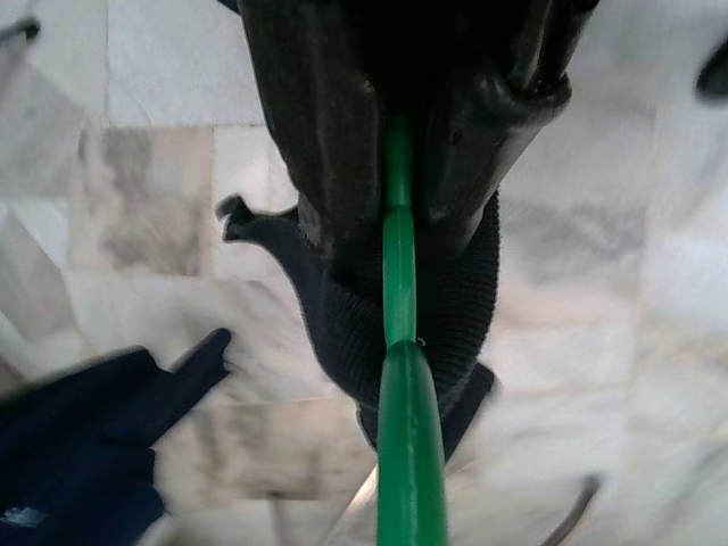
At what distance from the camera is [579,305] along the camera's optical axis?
2.603ft

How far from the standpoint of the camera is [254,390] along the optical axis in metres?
1.02

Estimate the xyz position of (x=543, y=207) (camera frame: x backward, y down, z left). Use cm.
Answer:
(-73.5, -12.1, -29.6)

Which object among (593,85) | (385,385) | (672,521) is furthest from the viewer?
(672,521)

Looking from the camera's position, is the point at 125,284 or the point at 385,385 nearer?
the point at 385,385

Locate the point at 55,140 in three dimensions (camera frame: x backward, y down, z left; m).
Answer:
(-0.893, -0.281, 0.610)

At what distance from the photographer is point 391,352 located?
72 mm

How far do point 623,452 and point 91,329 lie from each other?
1.20 meters

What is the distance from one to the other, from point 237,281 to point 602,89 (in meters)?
0.72

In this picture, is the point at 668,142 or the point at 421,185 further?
the point at 668,142

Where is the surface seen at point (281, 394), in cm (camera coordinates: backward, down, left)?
(-100.3, 25.1, 17.8)

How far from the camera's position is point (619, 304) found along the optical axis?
0.78 metres

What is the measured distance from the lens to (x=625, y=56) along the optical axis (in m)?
0.63

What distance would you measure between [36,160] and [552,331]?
1.07 metres

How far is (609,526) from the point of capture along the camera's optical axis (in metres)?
0.96

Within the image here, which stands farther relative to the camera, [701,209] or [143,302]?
[143,302]

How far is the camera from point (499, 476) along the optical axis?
0.96m

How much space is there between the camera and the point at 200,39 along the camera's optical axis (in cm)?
76.0

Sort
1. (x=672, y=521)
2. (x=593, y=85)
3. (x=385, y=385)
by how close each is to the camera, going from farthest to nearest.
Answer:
(x=672, y=521) → (x=593, y=85) → (x=385, y=385)

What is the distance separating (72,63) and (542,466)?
1.21 m

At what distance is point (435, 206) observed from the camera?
0.240 ft

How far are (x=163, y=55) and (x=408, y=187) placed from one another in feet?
2.89

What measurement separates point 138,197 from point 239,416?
538 mm
